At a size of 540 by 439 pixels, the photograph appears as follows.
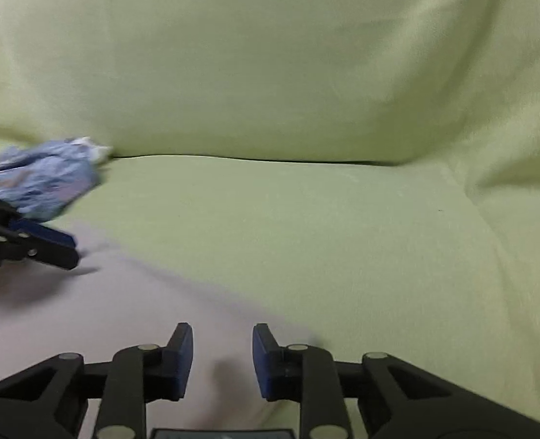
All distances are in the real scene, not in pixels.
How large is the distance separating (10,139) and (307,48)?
2.161 feet

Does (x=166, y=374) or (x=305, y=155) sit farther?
(x=305, y=155)

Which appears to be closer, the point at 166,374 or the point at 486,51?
the point at 166,374

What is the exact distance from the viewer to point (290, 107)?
0.46 meters

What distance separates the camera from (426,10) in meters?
0.35

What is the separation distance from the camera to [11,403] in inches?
2.06

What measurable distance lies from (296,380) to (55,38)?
66.0cm

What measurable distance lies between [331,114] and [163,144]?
257 millimetres

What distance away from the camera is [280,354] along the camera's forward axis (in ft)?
0.33

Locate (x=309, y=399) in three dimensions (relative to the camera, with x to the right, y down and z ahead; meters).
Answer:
(0.009, 0.038, 0.070)

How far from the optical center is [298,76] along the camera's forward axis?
0.43m

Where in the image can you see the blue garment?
(45,181)

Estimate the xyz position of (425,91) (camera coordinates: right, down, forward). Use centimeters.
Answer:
(19.5, -16.1, 40.4)

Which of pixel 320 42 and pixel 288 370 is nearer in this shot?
pixel 288 370

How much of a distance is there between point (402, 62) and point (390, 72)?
21mm

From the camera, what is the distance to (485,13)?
0.31 m

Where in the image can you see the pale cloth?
(60, 322)

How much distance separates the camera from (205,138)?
1.678 feet

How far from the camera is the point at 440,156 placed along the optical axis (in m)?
0.45
